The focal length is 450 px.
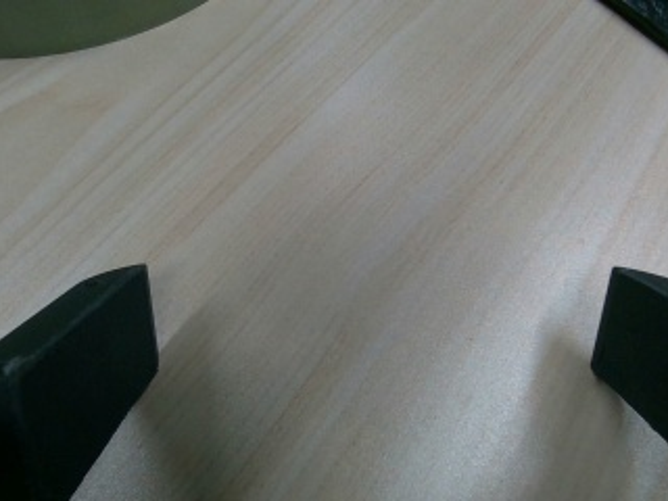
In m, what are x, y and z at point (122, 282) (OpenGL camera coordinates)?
(-0.036, -0.005, -0.076)

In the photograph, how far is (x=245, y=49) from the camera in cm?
14.2

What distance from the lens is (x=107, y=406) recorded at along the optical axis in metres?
0.07

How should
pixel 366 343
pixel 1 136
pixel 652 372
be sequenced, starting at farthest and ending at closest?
pixel 1 136, pixel 366 343, pixel 652 372

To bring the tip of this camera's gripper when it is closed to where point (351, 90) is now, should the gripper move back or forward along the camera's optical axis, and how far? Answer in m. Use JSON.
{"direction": "forward", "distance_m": 0.020}

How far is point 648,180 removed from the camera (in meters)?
0.12

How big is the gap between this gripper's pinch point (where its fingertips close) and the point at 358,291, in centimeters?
0.9

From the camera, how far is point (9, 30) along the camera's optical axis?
13.1cm

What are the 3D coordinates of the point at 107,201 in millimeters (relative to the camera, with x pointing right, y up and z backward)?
(-59, 13, -117)

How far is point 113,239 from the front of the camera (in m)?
0.11

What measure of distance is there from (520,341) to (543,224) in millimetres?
32

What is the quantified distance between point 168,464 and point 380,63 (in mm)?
121

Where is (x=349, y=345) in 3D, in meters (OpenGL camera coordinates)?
(0.003, -0.021, -0.100)

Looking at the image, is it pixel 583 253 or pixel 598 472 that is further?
pixel 583 253

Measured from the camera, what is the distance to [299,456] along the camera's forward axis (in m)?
0.09

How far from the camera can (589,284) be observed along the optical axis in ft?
0.35

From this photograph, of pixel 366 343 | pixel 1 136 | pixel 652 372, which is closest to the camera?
pixel 652 372

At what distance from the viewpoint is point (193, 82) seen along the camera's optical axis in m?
0.14

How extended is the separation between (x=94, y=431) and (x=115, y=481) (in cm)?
2.7

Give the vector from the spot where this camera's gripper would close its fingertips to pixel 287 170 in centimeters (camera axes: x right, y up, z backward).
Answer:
(-2.2, 2.9, -0.8)

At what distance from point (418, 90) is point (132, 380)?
10.8 centimetres

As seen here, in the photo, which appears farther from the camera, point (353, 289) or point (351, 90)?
point (351, 90)

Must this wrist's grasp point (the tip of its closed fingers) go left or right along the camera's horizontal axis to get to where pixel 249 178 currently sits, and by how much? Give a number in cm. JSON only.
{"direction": "left", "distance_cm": 3.2}

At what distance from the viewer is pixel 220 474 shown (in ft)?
0.29

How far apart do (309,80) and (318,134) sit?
0.02 meters

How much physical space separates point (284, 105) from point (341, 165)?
0.088ft
